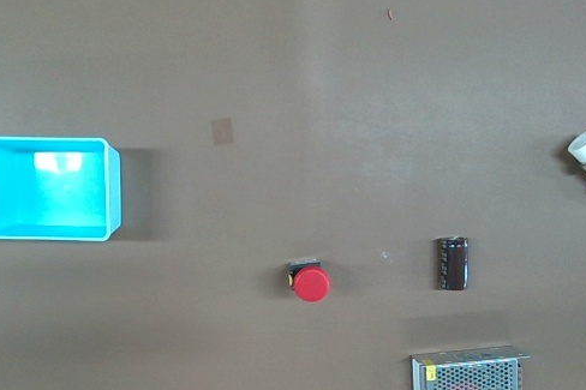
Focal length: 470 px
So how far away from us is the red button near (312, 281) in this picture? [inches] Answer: Looks like 19.8 in.
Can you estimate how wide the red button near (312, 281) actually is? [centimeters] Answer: I'd put it at 3.9 cm.
